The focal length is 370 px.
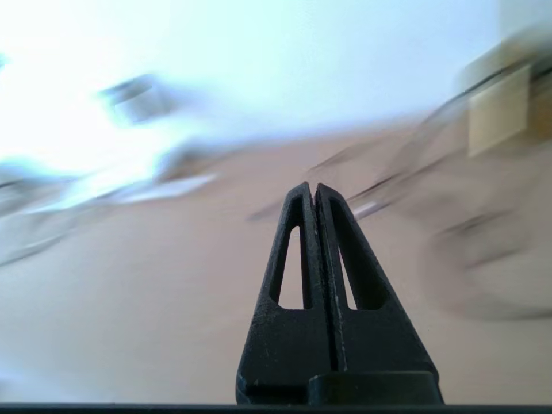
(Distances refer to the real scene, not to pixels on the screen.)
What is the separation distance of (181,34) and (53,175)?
65.6 centimetres

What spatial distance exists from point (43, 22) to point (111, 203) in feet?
1.171

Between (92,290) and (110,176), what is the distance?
1.025 feet

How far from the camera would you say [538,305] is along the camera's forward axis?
0.360m

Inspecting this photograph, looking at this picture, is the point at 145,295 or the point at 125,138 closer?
the point at 145,295

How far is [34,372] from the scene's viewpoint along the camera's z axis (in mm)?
559

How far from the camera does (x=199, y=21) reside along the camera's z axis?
1.970ft

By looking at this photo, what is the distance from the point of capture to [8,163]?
41.55 inches

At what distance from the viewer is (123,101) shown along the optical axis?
748 mm

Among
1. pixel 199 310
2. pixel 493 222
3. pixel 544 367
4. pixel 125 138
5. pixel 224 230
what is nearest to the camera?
pixel 544 367

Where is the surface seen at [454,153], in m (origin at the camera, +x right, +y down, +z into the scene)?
(0.255, -0.077, 0.534)

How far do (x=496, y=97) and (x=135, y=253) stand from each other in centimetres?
61.2

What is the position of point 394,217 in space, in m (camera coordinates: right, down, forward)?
(0.156, 0.013, 0.498)

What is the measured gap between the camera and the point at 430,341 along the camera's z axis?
37.4cm

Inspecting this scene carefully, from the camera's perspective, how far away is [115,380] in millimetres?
489

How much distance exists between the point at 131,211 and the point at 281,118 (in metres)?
0.352

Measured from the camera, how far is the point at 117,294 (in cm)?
60.3

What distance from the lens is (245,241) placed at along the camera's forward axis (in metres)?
0.572

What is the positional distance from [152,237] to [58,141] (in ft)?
1.493

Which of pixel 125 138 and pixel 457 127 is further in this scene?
pixel 125 138

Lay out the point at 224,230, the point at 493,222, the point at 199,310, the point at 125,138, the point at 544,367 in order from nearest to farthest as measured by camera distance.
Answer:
1. the point at 544,367
2. the point at 493,222
3. the point at 199,310
4. the point at 224,230
5. the point at 125,138

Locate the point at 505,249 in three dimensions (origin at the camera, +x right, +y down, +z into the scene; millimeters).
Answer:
(252, 47, 408)

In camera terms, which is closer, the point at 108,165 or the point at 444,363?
the point at 444,363
